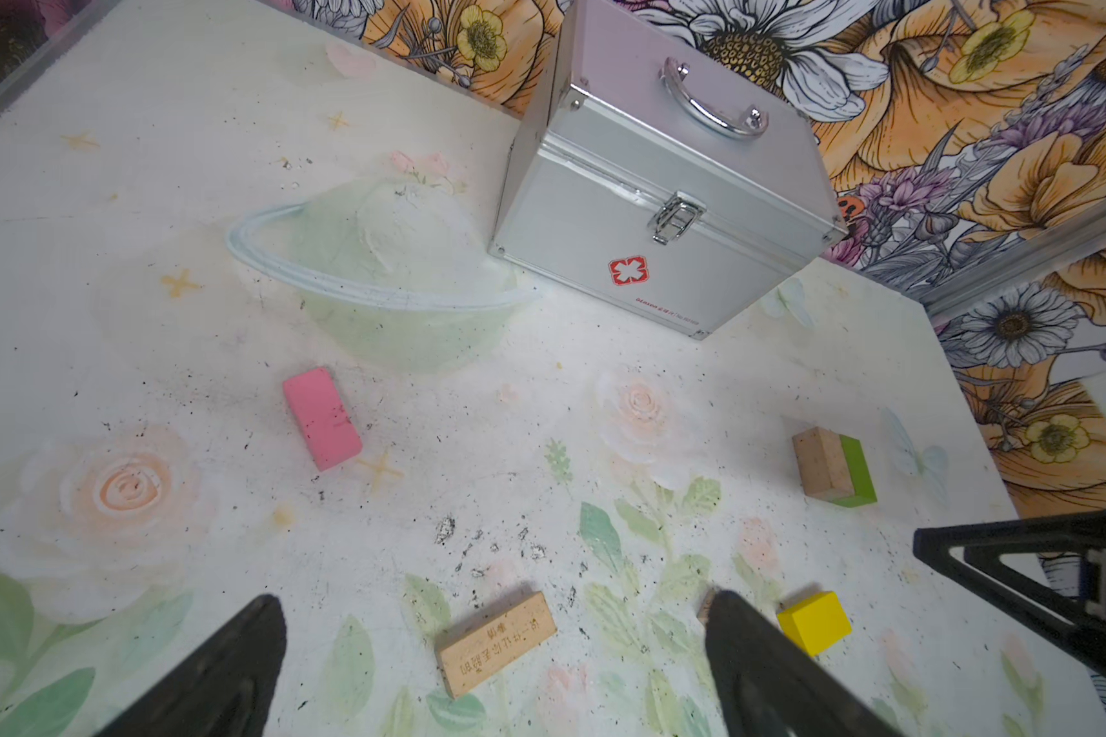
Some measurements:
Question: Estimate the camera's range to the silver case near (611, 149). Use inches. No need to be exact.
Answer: 12 in.

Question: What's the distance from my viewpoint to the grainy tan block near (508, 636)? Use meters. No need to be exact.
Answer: 0.27 m.

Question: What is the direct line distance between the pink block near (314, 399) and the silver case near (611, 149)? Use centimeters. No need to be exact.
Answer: 27 cm.

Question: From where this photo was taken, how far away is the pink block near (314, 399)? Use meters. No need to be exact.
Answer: 0.29 m.

